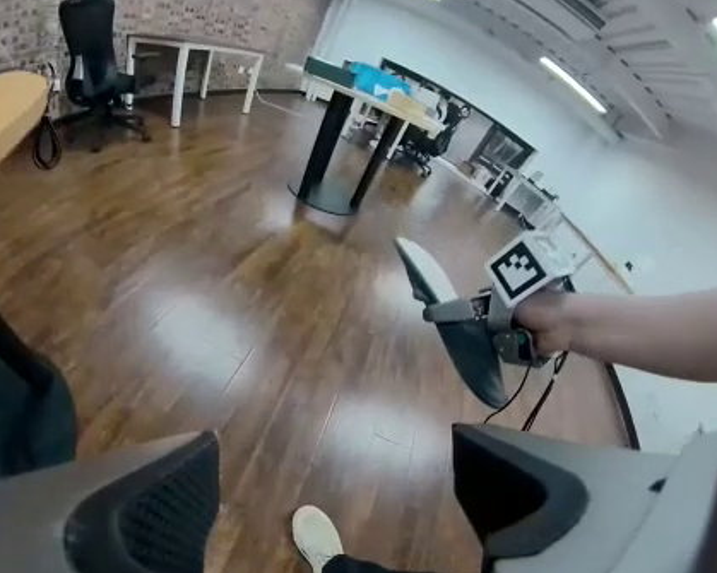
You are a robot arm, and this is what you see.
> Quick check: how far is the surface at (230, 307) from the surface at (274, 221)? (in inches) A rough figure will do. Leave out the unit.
26
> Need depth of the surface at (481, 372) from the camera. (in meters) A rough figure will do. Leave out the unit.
0.33
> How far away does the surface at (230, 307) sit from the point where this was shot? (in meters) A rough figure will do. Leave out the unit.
0.93
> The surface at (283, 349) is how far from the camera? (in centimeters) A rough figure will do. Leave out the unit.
92
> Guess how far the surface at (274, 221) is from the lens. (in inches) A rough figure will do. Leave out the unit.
56
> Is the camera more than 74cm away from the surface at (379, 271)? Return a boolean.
true
